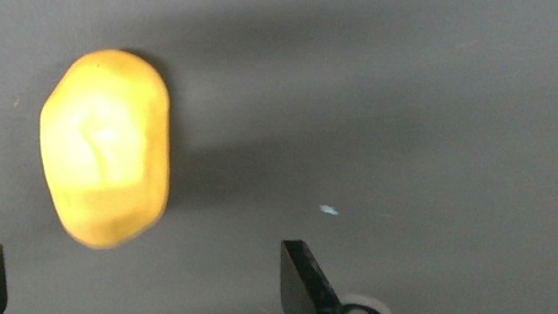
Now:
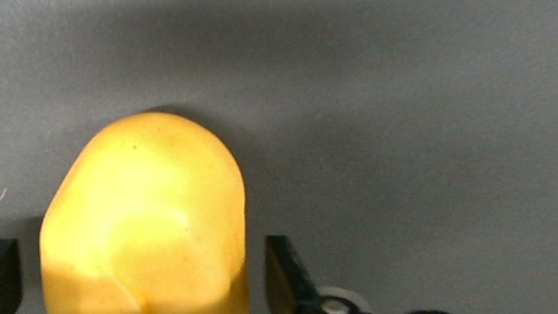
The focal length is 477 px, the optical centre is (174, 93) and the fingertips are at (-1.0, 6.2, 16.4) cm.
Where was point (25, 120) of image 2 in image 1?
[33, 55]
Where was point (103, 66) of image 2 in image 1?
[86, 22]
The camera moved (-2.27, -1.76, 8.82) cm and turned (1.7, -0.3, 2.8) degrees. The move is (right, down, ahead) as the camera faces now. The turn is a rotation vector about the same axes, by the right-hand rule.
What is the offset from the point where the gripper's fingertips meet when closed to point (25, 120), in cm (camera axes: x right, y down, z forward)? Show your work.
Match in image 1: (33, 55)
Lens distortion: small
Without the rotation = (33, 55) rotated by (-1.7, 0.3, -2.8) degrees = (35, 76)
Disparity in y = 76 - 120 = -44 px
Pixels from centre = 76 - 93 = -17 px
Depth = (focal length * move down - pixels from centre * move ahead) / disparity = (477 * (-1.76) - (-17) * 8.82) / (-44) = (-839.52 - (-149.94)) / (-44) = -689.58 / (-44) = 15.7 cm
Right of the camera = (x - centre x) * depth / focal length = (25 - 174) * 15.7 / 477 = -4.9 cm
Down from the camera = (y - centre y) * depth / focal length = (120 - 93) * 15.7 / 477 = 0.9 cm
Offset = (right, down, depth) - fingertips = (-4.9, 0.9, 15.7) - (-1.0, 6.2, 16.4) = (-3.9, -5.3, -0.7) cm
Between the fingers? no
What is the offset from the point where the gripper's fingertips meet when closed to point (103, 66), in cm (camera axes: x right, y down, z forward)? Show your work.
Match in image 1: (86, 22)
Lens distortion: small
Without the rotation = (86, 22) rotated by (-1.7, 0.3, -2.8) degrees = (86, 41)
Disparity in y = 41 - 66 = -25 px
Pixels from centre = 41 - 93 = -52 px
Depth = (focal length * move down - pixels from centre * move ahead) / disparity = (477 * (-1.76) - (-52) * 8.82) / (-25) = (-839.52 - (-458.64)) / (-25) = -380.88 / (-25) = 15.2 cm
Right of the camera = (x - centre x) * depth / focal length = (103 - 174) * 15.2 / 477 = -2.3 cm
Down from the camera = (y - centre y) * depth / focal length = (66 - 93) * 15.2 / 477 = -0.9 cm
Offset = (right, down, depth) - fingertips = (-2.3, -0.9, 15.2) - (-1.0, 6.2, 16.4) = (-1.3, -7.1, -1.2) cm
Between the fingers? no
